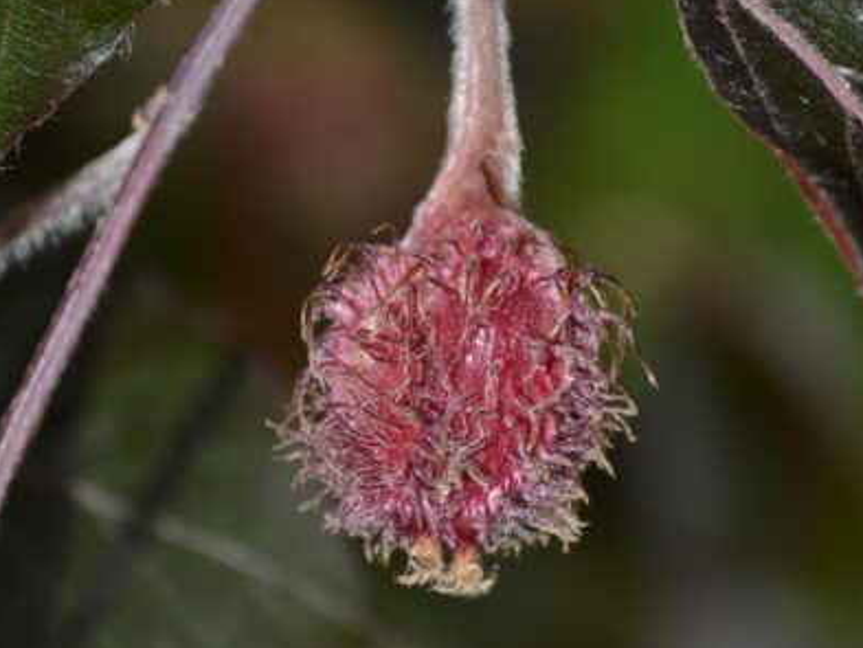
Q: Is the spiny fruit husk @ (457, 394) in excess of 10 in from the lens? Answer yes or no.
A: no
Q: Please report the distance between the lens and the shadowed leaf @ (167, 556). I need it in inches.
A: Roughly 7.0 in from the viewpoint.
Q: depth check: the surface at (154, 455) beyond the surface at (97, 14)? Answer yes or no.
A: yes
Q: Depth estimate for the surface at (552, 308), please. I need it in inches.
A: I'd estimate 5.4 in.
Q: how far between the shadowed leaf @ (167, 556) and the spiny fruit husk @ (457, 394)
I need it in inches.
A: 1.8 in
Q: What is the true 3D distance from the surface at (552, 308) to the surface at (154, 455)? I need it in inches.
A: Looks like 1.8 in.
Q: Can you tell how far the surface at (462, 205) is from the camera? I need it in inches.
A: Somewhere near 5.4 in.
